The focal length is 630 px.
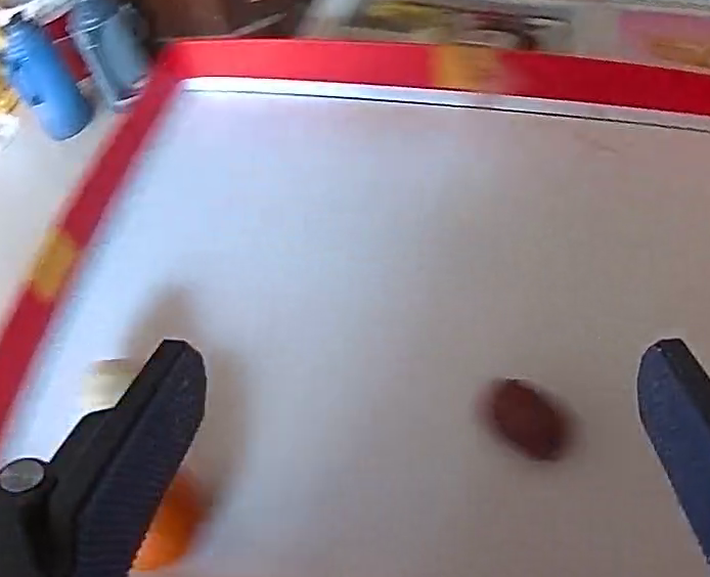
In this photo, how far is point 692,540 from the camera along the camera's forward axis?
15.3cm

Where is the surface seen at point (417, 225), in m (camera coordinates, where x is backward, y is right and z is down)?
(-0.228, 0.023, -0.023)

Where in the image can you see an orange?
(168, 522)

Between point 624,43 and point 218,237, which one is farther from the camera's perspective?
point 624,43

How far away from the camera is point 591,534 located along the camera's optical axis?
0.161 m

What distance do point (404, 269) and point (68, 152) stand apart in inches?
60.88

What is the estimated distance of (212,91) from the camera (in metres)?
0.285

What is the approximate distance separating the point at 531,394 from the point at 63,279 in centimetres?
16.8

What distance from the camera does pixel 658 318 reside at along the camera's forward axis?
7.59 inches

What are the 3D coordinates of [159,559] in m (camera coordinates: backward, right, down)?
(-0.163, -0.057, 0.079)

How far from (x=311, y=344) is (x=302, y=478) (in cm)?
4.6

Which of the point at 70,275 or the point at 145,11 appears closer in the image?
the point at 70,275

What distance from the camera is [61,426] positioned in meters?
0.204

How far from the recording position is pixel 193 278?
230 mm

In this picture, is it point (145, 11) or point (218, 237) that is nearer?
point (218, 237)

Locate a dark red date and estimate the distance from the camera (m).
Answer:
(526, 419), 0.168 m

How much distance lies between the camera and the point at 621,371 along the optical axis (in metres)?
0.186

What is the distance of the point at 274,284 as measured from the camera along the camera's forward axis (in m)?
0.223

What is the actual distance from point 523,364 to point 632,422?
3.9 cm
